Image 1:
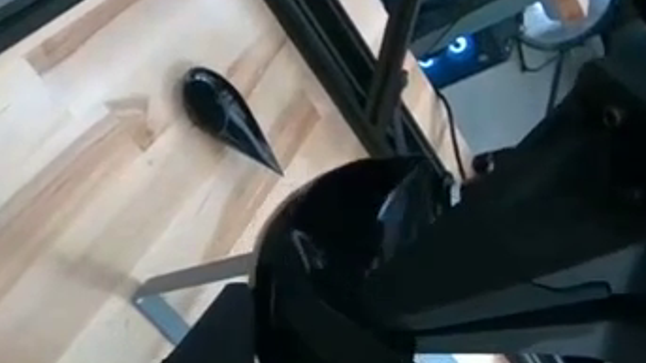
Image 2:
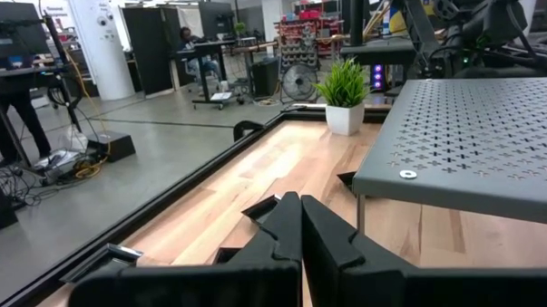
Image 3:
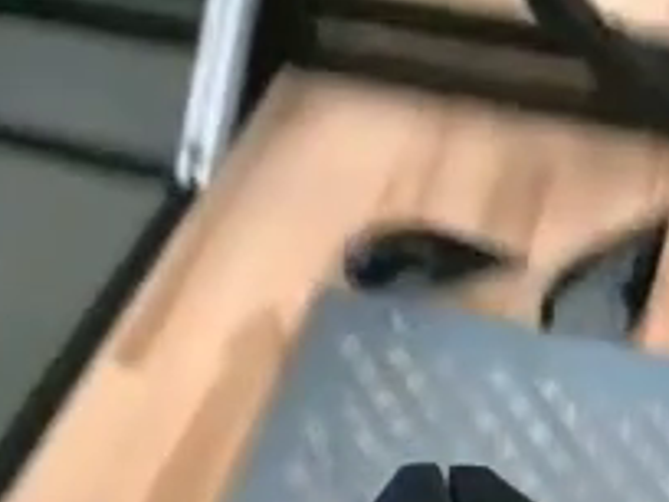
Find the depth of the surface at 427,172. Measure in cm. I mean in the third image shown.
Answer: Maybe 61.1 cm.
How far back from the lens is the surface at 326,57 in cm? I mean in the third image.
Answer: Approximately 67.6 cm.
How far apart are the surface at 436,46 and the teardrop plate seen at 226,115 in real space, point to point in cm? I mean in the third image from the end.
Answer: roughly 137.2 cm
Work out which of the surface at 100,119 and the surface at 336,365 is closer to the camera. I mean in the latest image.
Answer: Looks like the surface at 336,365.
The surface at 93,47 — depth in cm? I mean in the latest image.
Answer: Close to 218.3 cm.
